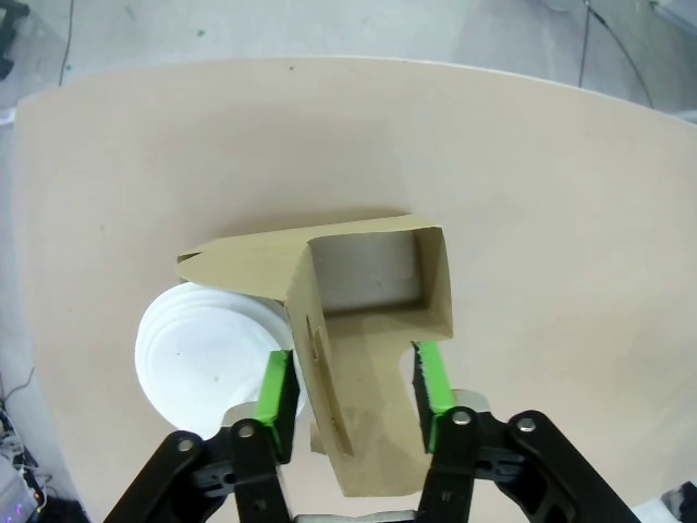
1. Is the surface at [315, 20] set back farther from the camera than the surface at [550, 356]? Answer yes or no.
yes
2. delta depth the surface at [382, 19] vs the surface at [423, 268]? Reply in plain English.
Something like 30.4 in.
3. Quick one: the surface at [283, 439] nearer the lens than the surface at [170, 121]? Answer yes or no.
yes
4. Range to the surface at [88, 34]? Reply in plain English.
Approximately 41.5 in.
